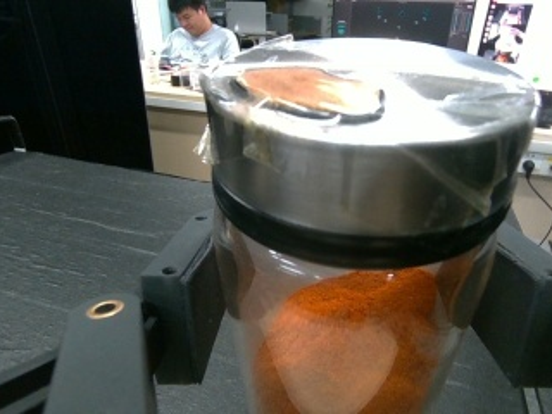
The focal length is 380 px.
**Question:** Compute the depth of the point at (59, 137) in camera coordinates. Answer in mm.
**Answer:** 1359mm.

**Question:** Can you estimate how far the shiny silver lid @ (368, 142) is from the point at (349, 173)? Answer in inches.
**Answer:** 0.2in.

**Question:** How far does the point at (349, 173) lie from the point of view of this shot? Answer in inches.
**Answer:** 1.9in.

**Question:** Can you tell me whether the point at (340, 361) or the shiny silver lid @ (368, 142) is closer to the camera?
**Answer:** The shiny silver lid @ (368, 142).

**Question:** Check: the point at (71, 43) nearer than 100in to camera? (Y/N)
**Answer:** Y.

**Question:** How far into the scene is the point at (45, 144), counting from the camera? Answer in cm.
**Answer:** 140.1cm.

